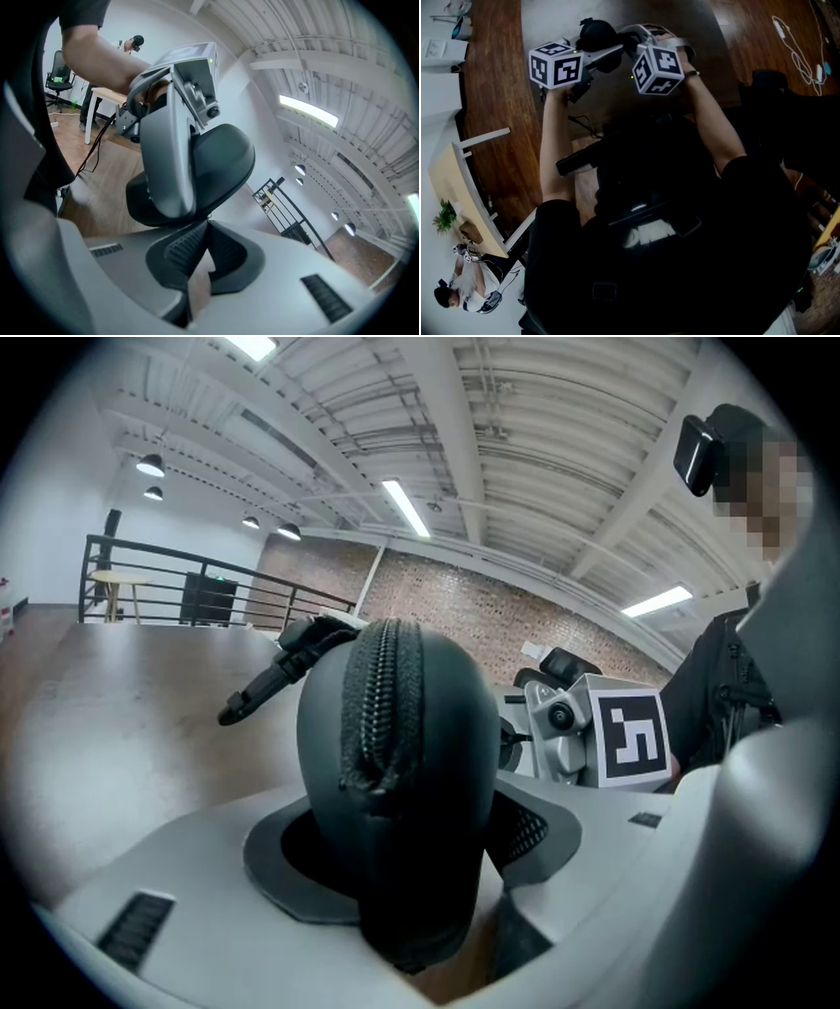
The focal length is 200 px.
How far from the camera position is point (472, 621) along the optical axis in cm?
349.4

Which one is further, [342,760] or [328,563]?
[328,563]

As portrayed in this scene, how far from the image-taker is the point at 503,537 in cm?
287.3

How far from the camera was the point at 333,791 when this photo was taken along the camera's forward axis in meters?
0.065

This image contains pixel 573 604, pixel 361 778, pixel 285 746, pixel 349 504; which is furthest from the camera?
pixel 349 504

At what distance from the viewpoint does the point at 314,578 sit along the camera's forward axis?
4.626m

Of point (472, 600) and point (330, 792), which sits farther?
point (472, 600)

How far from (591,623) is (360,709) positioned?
4.174m

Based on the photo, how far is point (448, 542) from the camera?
3.261 m

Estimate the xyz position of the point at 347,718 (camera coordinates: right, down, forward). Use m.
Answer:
(-0.023, 0.018, 0.066)

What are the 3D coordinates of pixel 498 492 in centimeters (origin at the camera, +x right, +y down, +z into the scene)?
(107.8, -220.2, 191.4)

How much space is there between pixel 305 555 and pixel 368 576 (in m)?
2.396

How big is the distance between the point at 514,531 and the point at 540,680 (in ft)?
9.458

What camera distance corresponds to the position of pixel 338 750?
6.5cm

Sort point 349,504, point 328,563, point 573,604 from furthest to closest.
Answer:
1. point 328,563
2. point 349,504
3. point 573,604

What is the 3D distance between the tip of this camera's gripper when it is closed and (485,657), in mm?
3583

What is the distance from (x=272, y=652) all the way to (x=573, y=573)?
11.798 feet

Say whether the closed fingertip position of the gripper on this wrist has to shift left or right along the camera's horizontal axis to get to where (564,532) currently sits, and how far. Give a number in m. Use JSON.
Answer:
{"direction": "right", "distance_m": 1.603}

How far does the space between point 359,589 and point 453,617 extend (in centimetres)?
221.4

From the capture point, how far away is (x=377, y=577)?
13.507ft

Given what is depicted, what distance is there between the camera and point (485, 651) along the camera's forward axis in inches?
135.20

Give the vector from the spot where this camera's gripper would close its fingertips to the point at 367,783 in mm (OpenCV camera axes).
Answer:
(-24, -11, -46)

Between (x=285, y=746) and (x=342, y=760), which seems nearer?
(x=342, y=760)

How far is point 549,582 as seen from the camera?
281.2cm

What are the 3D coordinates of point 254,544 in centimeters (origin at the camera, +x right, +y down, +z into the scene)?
(-520.1, -403.1, 485.3)

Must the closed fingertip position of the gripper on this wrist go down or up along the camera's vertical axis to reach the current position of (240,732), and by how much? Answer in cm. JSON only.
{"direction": "down", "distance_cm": 8.0}

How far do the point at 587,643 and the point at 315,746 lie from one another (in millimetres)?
4107
